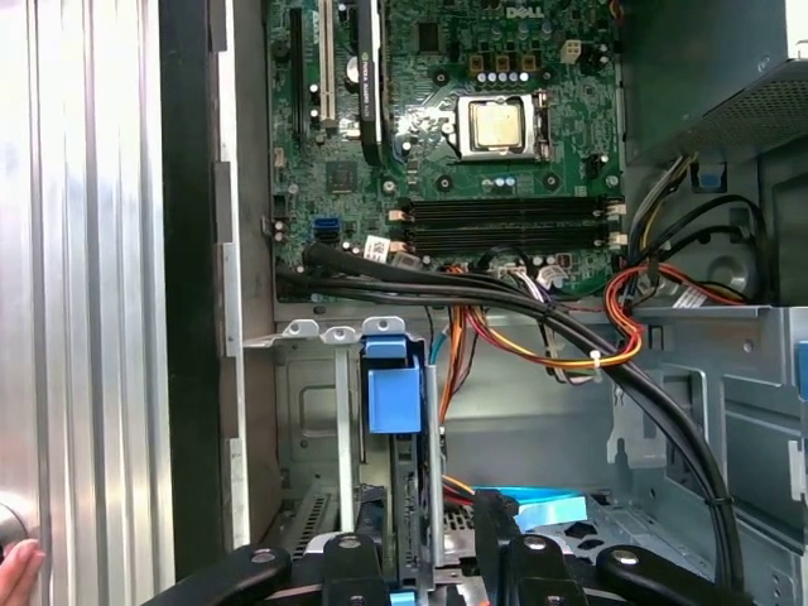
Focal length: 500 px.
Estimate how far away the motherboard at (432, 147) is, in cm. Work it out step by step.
Actual size ≈ 24.4 cm
Edge pixels: (270, 147), (617, 147)
Apparent size = 617 − 270 = 347 px
Depth = focal length × actual size / apparent size = 500 × 24.4 / 347 = 35.2 cm
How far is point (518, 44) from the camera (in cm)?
35.0
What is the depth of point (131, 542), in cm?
35.7
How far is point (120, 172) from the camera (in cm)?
35.9
